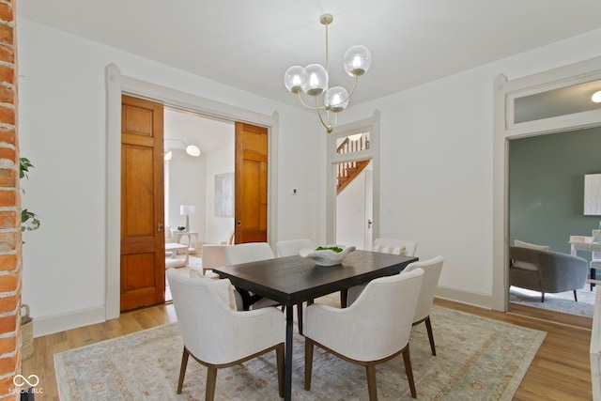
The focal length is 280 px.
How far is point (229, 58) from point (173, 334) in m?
3.06

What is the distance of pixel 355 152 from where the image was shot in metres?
4.89

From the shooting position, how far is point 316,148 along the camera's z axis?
5422 millimetres

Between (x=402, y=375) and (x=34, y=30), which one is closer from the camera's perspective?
(x=402, y=375)

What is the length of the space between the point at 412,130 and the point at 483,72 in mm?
1048

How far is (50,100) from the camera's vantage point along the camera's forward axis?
2760 mm

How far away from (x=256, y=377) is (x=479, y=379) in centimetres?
158

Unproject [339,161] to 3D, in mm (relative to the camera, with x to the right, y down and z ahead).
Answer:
(713, -704, 5176)

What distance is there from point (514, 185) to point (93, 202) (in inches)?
282

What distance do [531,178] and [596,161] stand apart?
92cm

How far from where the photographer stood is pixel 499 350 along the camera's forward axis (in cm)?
241

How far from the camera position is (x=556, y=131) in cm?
301

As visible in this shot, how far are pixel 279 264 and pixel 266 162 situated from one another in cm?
260

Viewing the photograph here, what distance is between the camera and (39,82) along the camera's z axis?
2.70 m

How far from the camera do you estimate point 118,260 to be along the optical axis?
314cm

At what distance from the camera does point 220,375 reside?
2.05 meters

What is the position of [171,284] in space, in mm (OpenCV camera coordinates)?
(-738, 477, 1616)

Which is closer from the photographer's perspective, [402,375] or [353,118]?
[402,375]

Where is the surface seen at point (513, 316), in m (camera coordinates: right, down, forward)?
(2.41, 1.31, 3.21)

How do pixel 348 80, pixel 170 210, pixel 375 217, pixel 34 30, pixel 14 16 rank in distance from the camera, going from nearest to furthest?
pixel 14 16
pixel 34 30
pixel 348 80
pixel 375 217
pixel 170 210

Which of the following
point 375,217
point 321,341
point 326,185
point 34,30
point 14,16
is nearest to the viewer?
point 14,16

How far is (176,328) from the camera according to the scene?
9.32ft

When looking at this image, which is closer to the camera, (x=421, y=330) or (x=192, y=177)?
(x=421, y=330)
